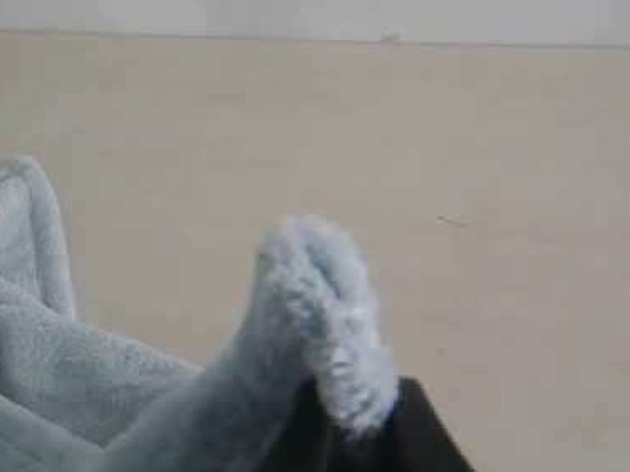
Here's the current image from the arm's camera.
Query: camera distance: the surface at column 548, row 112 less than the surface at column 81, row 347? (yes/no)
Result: No
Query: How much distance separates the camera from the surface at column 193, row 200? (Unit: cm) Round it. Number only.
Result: 67
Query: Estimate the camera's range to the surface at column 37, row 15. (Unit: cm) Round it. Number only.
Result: 94
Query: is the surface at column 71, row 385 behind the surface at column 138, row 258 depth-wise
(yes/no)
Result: No
